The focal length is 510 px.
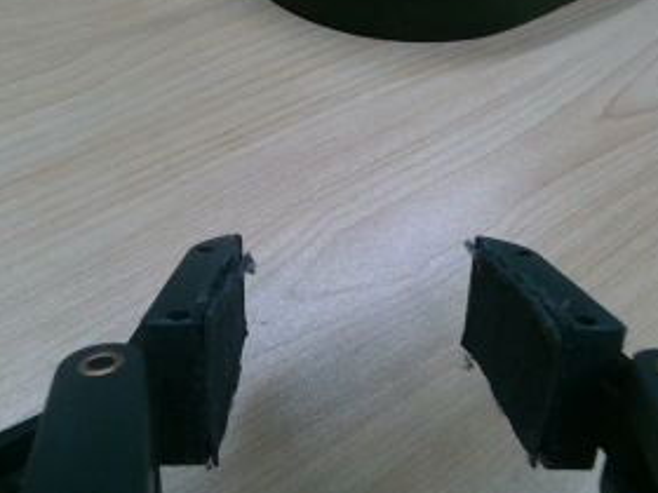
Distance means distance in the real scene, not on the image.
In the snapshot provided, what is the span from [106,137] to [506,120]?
134 mm

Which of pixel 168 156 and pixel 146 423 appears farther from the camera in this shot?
pixel 168 156

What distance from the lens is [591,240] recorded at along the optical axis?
0.150 meters

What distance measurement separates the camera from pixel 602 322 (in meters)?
0.072

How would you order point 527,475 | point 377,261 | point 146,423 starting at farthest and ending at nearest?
point 377,261 → point 527,475 → point 146,423

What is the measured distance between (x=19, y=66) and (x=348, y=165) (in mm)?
127

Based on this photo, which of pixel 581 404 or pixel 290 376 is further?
pixel 290 376

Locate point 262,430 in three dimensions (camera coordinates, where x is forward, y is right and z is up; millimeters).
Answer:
(114, -15, -41)

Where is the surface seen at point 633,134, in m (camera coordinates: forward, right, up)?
(0.176, 0.103, 0.038)

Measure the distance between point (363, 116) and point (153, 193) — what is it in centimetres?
7.4

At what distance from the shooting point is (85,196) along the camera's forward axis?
14.9 cm

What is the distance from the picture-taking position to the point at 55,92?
173mm

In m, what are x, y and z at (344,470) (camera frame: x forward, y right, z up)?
(0.110, 0.003, -0.049)

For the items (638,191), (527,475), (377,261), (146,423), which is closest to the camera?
(146,423)

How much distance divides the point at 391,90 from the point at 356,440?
12.1 cm

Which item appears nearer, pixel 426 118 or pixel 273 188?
pixel 273 188

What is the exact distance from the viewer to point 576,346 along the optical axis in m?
0.070

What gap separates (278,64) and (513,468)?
0.151 metres

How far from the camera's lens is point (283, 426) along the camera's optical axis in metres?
0.115

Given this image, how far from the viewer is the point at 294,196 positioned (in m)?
0.153

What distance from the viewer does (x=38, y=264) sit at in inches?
5.30

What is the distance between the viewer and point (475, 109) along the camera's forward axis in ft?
0.589

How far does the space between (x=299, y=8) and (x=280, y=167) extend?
8.2 cm
